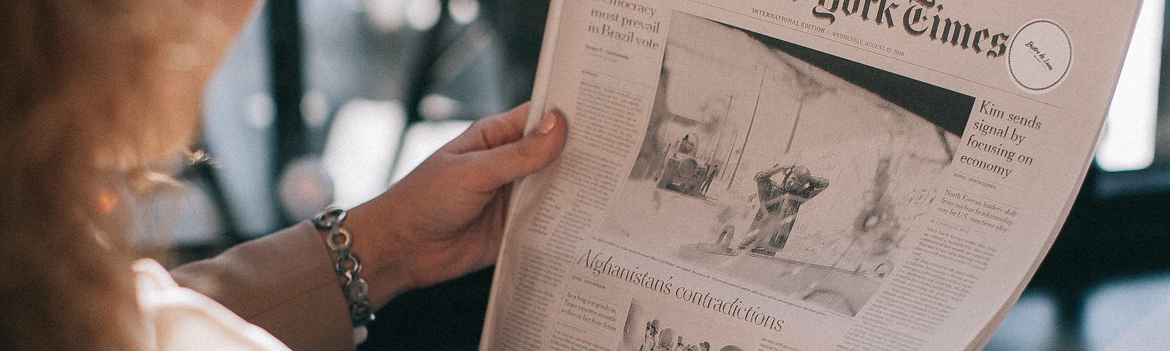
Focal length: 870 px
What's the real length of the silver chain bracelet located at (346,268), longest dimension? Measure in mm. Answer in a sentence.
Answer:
The estimated length of the silver chain bracelet located at (346,268) is 65 millimetres.
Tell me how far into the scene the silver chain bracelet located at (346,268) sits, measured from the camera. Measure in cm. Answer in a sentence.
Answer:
The estimated depth of the silver chain bracelet located at (346,268) from the camera is 41.5 centimetres.
